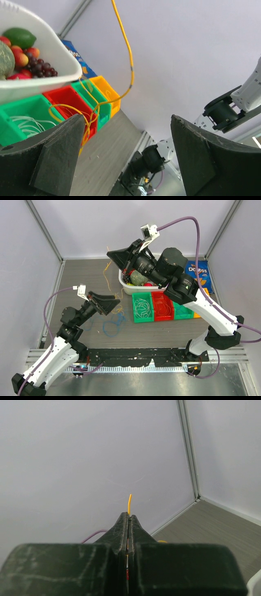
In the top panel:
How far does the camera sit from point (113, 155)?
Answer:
Depth: 0.585 metres.
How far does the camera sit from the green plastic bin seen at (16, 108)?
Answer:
Depth: 0.348 metres.
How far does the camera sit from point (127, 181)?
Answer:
Depth: 0.538 metres.
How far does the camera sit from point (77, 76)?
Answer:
Depth: 0.457 metres.
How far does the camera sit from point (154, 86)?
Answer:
Depth: 0.826 metres.
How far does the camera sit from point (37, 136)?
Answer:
Depth: 0.092 metres.
